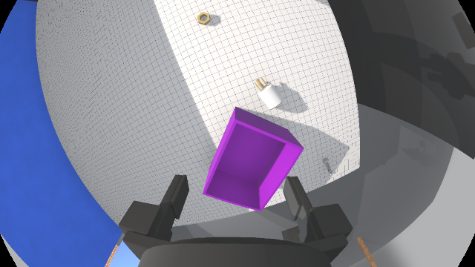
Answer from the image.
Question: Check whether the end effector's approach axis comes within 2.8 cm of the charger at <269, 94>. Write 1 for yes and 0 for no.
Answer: 0

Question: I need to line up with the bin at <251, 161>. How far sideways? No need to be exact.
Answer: Right: 1 in

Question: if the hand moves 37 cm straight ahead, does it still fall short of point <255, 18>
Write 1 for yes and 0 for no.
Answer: 0

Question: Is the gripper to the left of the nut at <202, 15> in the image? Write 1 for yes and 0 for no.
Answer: 0

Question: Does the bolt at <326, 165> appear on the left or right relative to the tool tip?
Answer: Right

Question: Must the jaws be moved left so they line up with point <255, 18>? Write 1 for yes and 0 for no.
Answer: 0

